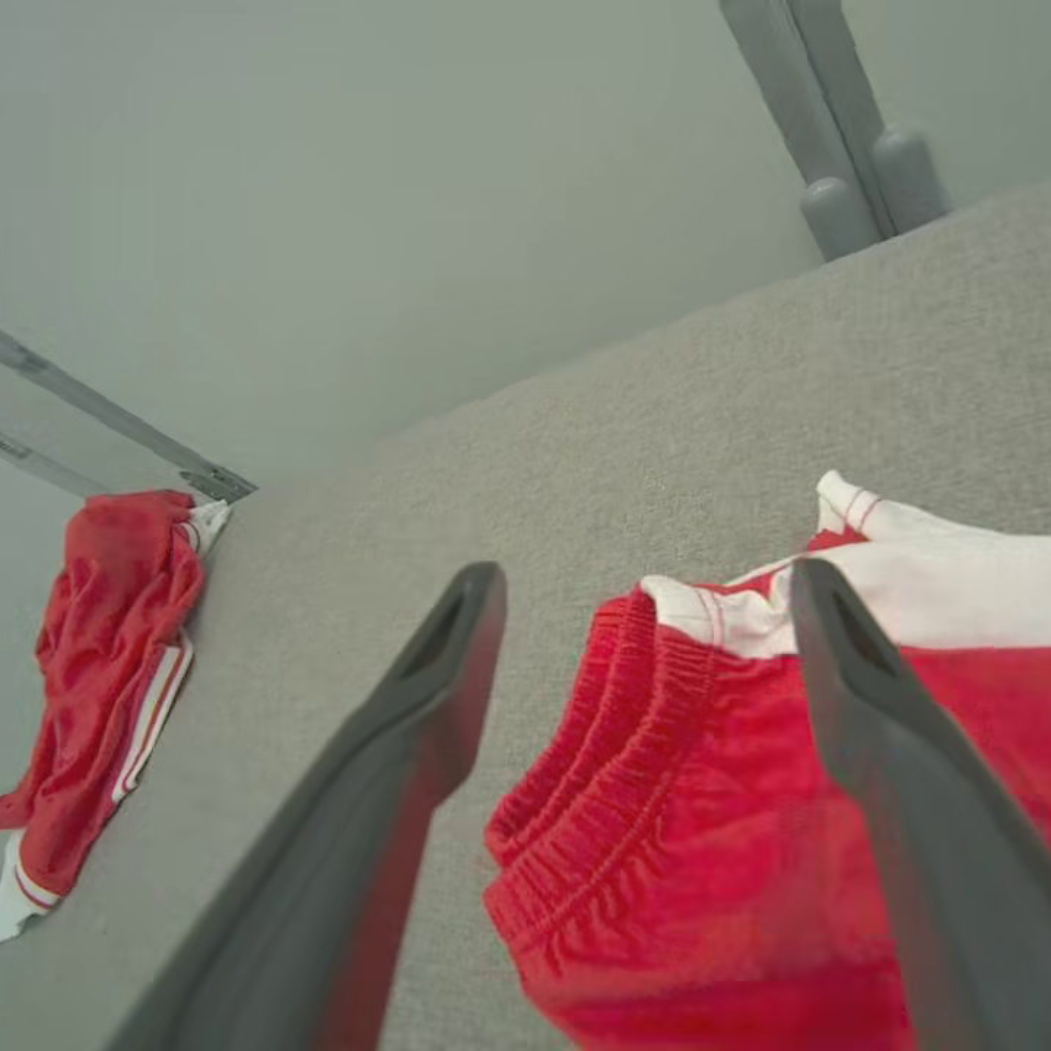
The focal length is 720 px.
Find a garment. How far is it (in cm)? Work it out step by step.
Pixel: (136, 542)
Edges: (34, 914), (159, 491)
Span in pixels = √((159 − 34)² + (914 − 491)²) = 441 px
Real span ≈ 27.8 cm
Depth = focal length × real span ÷ span in pixels = 720 × 27.8 ÷ 441 = 45.4 cm
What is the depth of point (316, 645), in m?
0.36
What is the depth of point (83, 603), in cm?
43.2
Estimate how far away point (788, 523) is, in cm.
23.3
